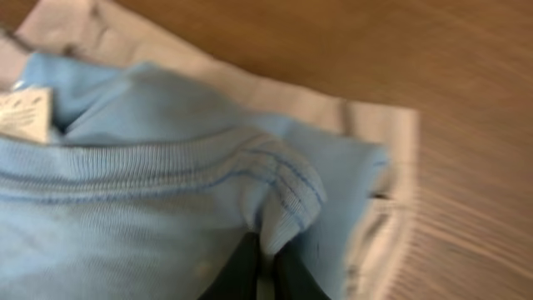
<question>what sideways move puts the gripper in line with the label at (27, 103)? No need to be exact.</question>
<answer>10 centimeters left</answer>
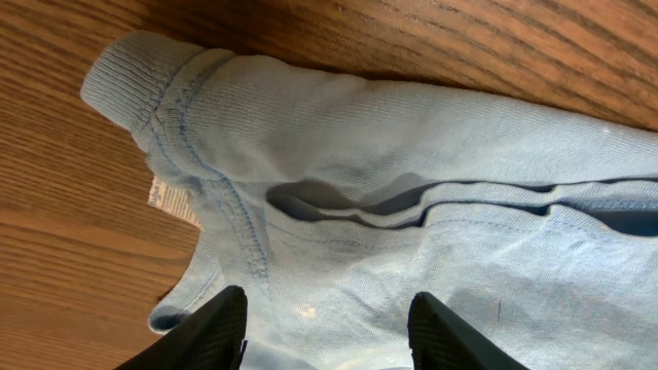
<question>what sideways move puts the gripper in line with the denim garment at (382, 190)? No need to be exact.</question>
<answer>2 centimeters right</answer>
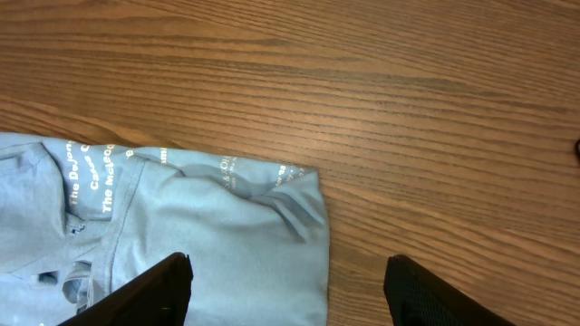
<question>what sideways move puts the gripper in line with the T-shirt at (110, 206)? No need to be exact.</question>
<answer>16 centimeters left</answer>
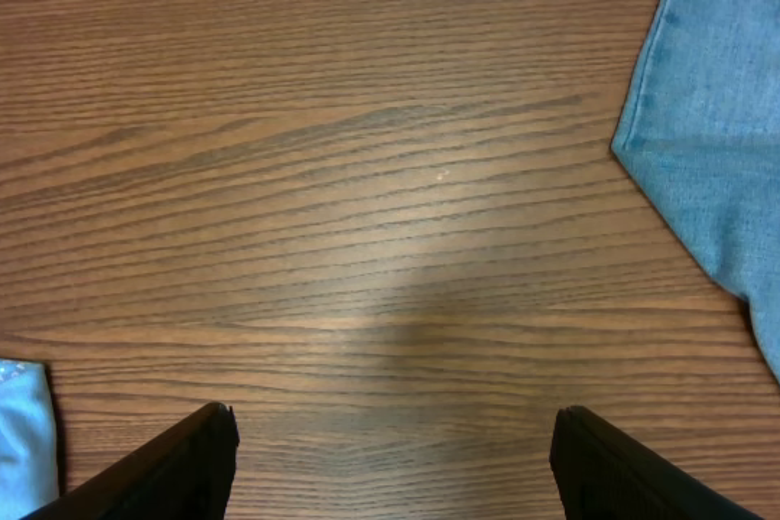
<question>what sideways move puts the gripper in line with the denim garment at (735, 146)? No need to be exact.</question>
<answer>19 centimeters right</answer>
